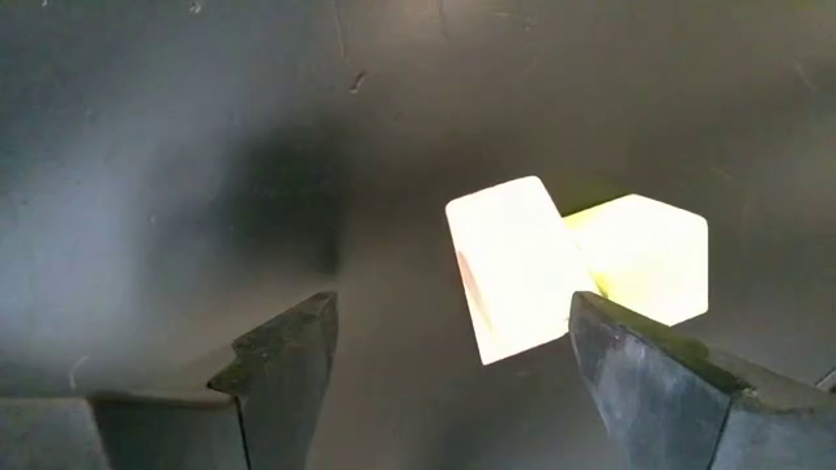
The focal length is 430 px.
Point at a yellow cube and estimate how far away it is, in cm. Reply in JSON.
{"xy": [648, 255], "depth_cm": 10.5}
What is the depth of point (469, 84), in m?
0.106
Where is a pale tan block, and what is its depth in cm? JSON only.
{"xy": [515, 266], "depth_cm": 10.3}
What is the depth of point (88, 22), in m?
0.089
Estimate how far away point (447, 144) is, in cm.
11.0
